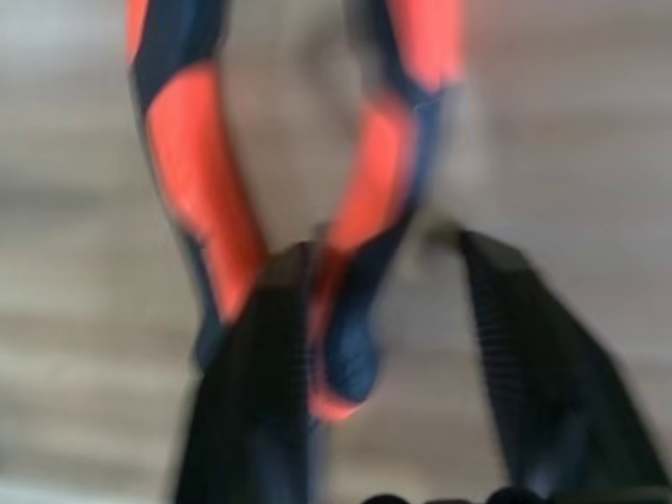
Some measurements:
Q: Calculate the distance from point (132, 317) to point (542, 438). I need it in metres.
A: 0.121 metres.
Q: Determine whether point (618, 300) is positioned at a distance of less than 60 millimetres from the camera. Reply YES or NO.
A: NO.
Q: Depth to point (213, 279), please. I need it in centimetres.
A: 15.0 centimetres.
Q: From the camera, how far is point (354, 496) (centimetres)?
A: 17.7 centimetres.
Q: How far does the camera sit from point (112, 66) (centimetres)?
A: 14.7 centimetres.
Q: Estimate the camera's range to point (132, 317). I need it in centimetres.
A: 17.5 centimetres.
